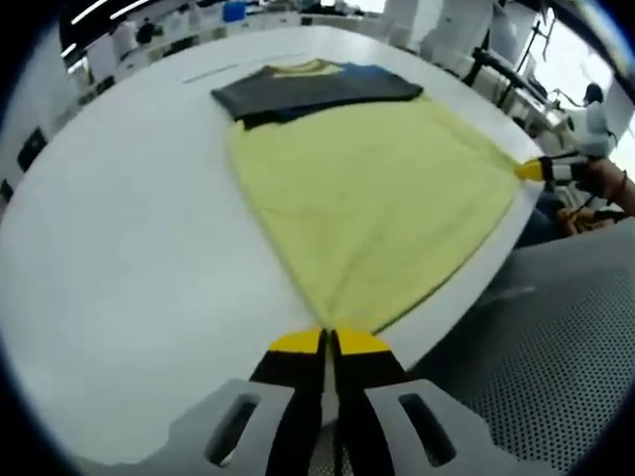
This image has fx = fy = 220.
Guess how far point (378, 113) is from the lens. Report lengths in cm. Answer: approx. 25.5 cm
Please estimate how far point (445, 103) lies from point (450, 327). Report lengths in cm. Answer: approx. 41.1 cm
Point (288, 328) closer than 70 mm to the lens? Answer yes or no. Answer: no
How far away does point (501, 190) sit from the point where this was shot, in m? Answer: approx. 0.206 m
